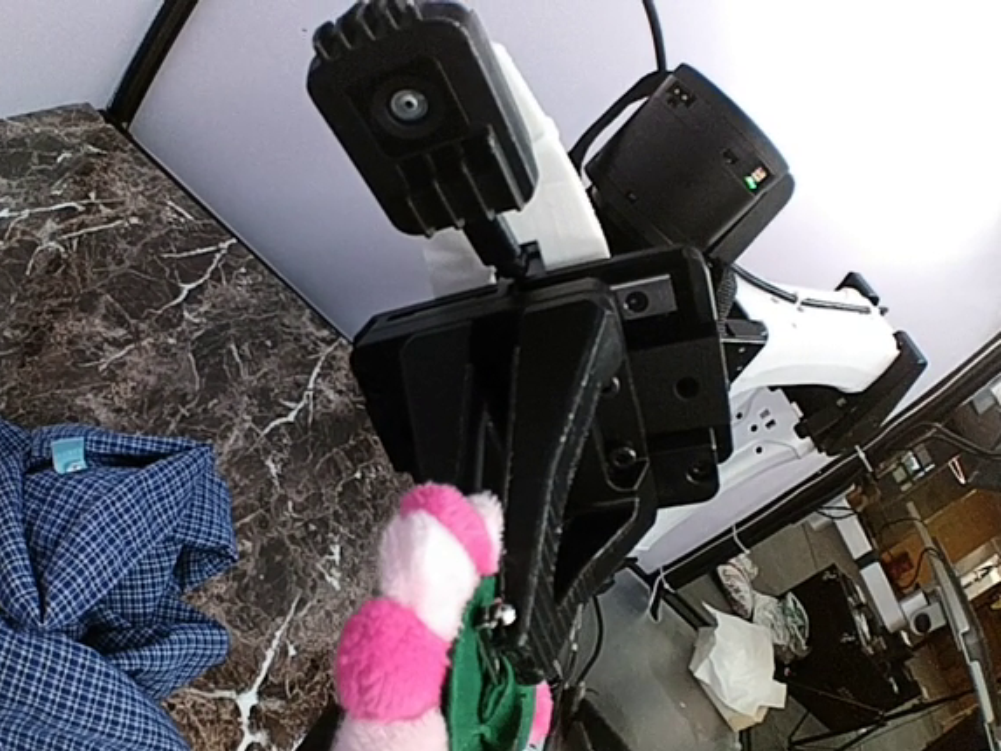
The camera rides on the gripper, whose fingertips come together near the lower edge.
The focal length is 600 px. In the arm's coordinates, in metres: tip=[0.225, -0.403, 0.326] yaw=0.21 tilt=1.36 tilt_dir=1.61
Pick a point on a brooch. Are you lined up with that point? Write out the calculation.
Brooch: pixel (399, 673)
Where the gripper would land if it went straight down: (447, 735)
Offset right in the picture ≈ -0.027 m
Offset up in the picture ≈ -0.005 m (as if seen from straight overhead; perspective puts the point's pixel above the landing spot)
Picture right, in the arm's axes = (cos(yaw), sin(yaw)) = (cos(0.21), sin(0.21)) = (0.978, 0.208)
Picture up, in the arm's axes = (-sin(yaw), cos(yaw)) = (-0.208, 0.978)
Move = offset right × picture right + offset up × picture up = -0.027 × (0.978, 0.208) + (-0.005) × (-0.208, 0.978) = (-0.025, -0.011) m
Goal = tip + move = (0.225, -0.403) + (-0.025, -0.011) = (0.200, -0.414) m
Length of the move = √((-0.025)² + (-0.011)²) = 0.027 m
Lined up (within 0.02 m)? 0.027 ≥ 0.02, so no
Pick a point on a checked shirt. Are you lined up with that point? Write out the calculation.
Checked shirt: pixel (7, 645)
Where the gripper would land if it went straight down: (447, 735)
Offset right in the picture ≈ -0.086 m
Offset up in the picture ≈ 0.058 m
Picture right, in the arm's axes = (cos(yaw), sin(yaw)) = (cos(0.21), sin(0.21)) = (0.978, 0.208)
Picture up, in the arm's axes = (-sin(yaw), cos(yaw)) = (-0.208, 0.978)
Move = offset right × picture right + offset up × picture up = -0.086 × (0.978, 0.208) + 0.058 × (-0.208, 0.978) = (-0.096, 0.039) m
Goal = tip + move = (0.225, -0.403) + (-0.096, 0.039) = (0.129, -0.364) m
Length of the move = √((-0.096)² + 0.039²) = 0.104 m
Lined up (within 0.02 m)? 0.104 ≥ 0.02, so no
